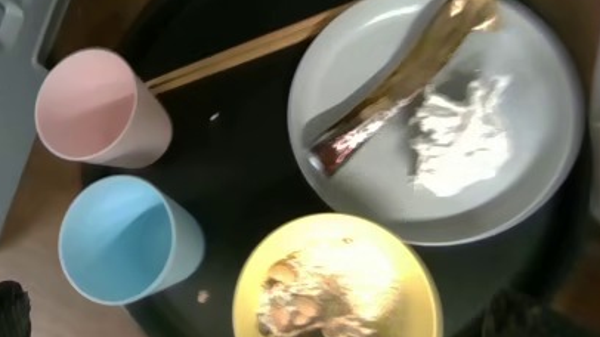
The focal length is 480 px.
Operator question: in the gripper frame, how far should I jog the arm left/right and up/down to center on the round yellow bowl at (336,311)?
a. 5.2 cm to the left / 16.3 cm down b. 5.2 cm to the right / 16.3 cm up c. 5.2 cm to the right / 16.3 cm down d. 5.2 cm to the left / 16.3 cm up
c
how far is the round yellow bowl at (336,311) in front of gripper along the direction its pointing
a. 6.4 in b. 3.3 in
a
